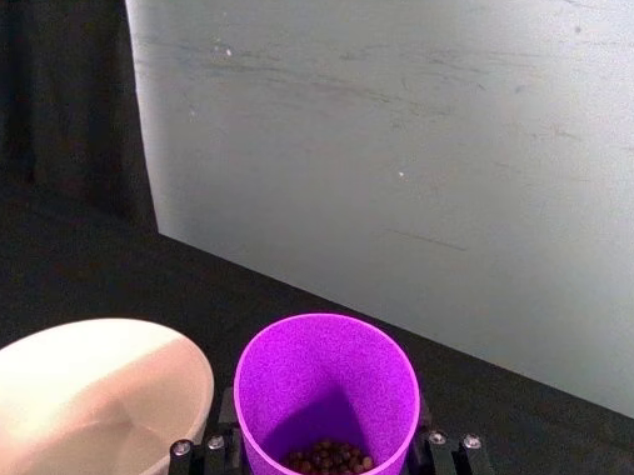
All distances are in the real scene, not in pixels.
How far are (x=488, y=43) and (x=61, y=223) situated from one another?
1.848 ft

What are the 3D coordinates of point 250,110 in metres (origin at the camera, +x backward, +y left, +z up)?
(-0.810, 0.111, 0.212)

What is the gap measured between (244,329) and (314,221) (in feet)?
1.351

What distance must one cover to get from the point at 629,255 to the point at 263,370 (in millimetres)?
595

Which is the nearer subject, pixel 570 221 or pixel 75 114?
pixel 570 221

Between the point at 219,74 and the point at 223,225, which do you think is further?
the point at 223,225

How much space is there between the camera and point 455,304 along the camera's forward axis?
2.449 feet

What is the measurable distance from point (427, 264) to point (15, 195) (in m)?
0.595

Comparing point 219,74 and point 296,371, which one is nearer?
point 296,371

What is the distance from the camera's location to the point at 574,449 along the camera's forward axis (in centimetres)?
34.2

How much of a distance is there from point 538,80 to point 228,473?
59.2cm

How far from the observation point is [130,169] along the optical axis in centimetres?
87.3

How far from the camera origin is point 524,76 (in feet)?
1.941

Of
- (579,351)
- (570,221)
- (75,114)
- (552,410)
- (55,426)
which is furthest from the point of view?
(75,114)

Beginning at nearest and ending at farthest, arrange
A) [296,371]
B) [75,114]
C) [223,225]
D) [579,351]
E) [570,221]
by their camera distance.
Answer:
[296,371] < [570,221] < [579,351] < [75,114] < [223,225]

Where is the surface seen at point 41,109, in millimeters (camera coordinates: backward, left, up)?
(-792, 463, 216)

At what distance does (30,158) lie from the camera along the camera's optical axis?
0.811 m

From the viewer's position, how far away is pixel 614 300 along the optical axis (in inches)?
24.95

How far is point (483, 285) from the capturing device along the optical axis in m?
0.714

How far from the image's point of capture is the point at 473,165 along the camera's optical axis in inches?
25.95

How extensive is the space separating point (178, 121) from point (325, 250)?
1.218 feet

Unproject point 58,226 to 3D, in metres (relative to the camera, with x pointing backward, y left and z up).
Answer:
(-0.578, 0.314, 0.013)

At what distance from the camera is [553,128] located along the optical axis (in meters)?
0.596
